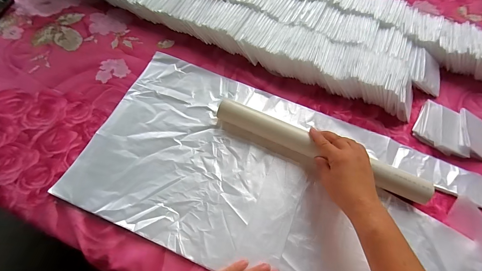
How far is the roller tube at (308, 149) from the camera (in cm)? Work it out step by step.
Edges: (217, 108), (431, 197)
Physical span ≈ 37.9 cm
Span in pixels = √((431 - 217)² + (197 - 108)²) = 232 px
Focal length ≈ 240 px
Distance = focal length · physical span / span in pixels = 240 · 37.9 / 232 = 39.2 cm
